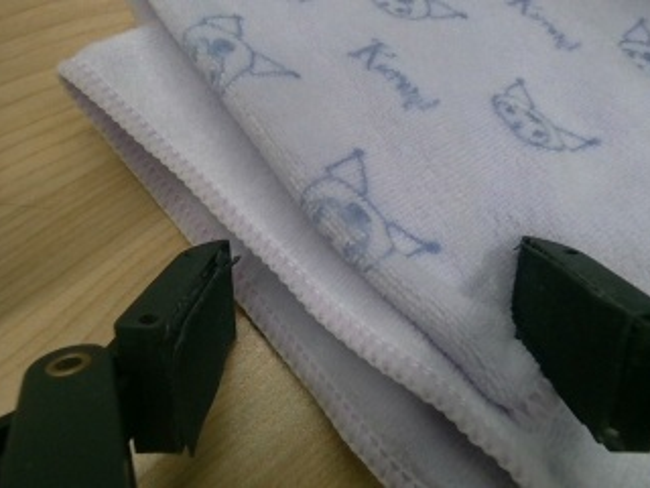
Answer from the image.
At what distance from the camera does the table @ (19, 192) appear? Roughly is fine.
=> 12 cm
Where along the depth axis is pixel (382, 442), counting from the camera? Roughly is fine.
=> 8 cm
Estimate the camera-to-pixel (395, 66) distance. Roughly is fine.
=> 10 cm
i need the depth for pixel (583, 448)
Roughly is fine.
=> 8 cm
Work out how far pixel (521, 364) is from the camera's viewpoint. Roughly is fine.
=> 8 cm
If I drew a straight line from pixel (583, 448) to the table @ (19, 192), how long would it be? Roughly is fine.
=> 14 cm
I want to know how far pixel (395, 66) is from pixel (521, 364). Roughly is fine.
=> 7 cm
